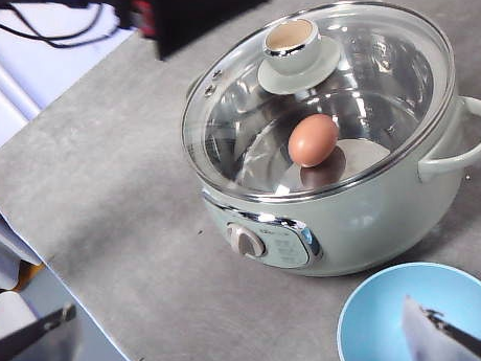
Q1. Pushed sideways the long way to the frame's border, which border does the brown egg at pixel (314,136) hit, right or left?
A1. left

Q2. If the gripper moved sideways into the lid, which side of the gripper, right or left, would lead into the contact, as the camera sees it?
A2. right

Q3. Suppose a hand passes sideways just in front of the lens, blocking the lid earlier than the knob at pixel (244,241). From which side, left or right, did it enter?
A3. right

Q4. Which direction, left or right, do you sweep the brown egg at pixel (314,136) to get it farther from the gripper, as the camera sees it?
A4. right

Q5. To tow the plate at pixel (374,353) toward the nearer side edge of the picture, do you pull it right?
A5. yes

